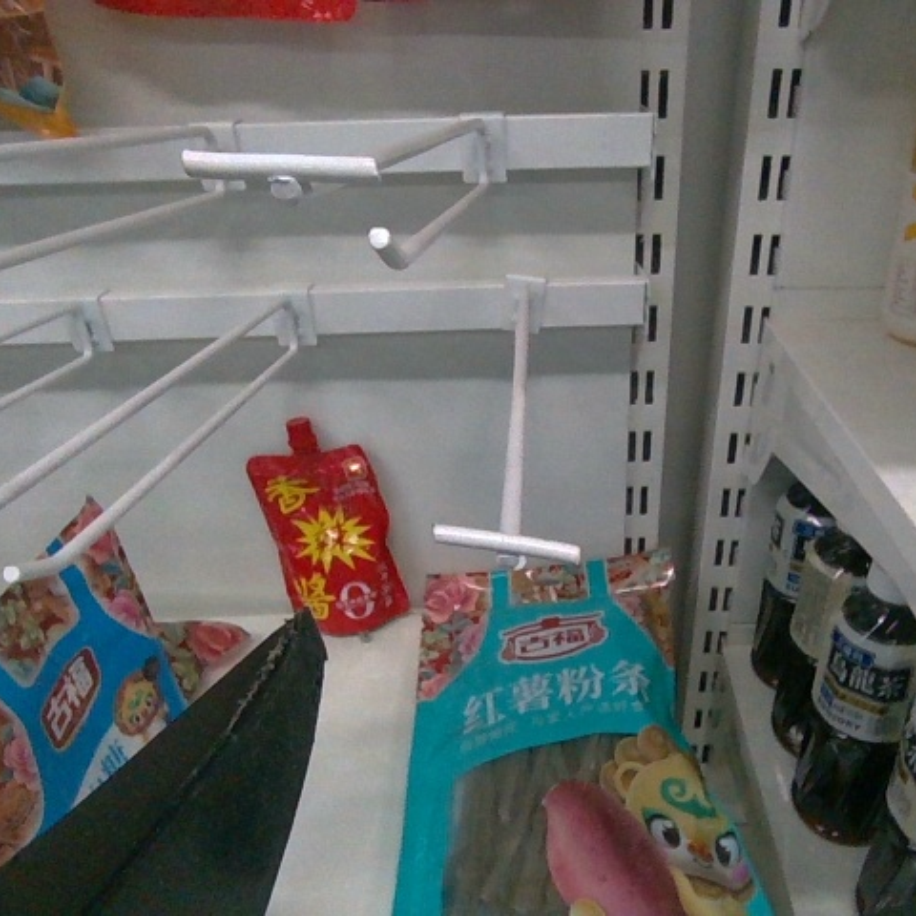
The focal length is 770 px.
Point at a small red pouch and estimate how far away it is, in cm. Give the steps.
Pixel: (325, 542)
Endpoints: (275, 544), (387, 506)
Span in the image = √((387 − 275)² + (544 − 506)²) = 118 px
Actual span ≈ 9.0 cm
Depth = focal length × actual span ÷ span in the image = 770 × 9.0 ÷ 118 = 58.7 cm
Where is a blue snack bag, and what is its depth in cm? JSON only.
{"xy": [565, 783], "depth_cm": 42.8}
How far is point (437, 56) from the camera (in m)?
0.434
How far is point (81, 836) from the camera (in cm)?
6.5
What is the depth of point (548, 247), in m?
0.497
